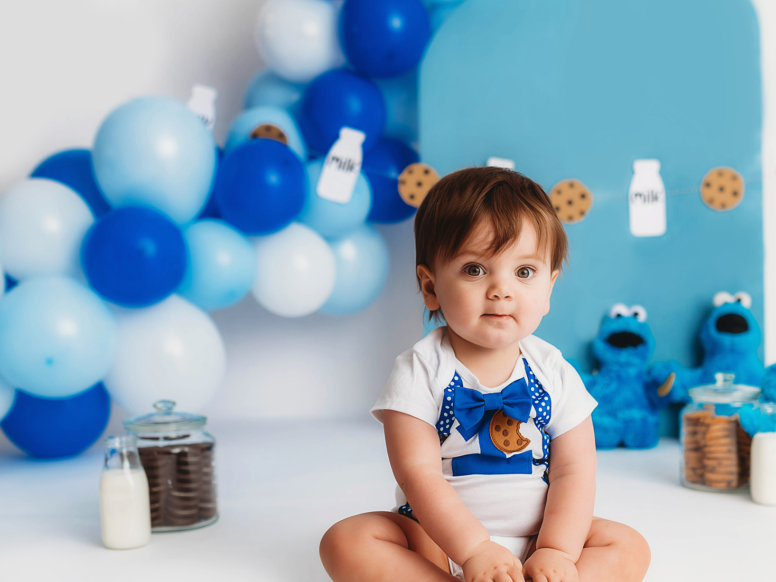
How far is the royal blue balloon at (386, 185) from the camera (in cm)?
219.3
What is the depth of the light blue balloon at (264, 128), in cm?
205.9
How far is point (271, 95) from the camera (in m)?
2.209
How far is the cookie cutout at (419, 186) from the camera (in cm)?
212.9
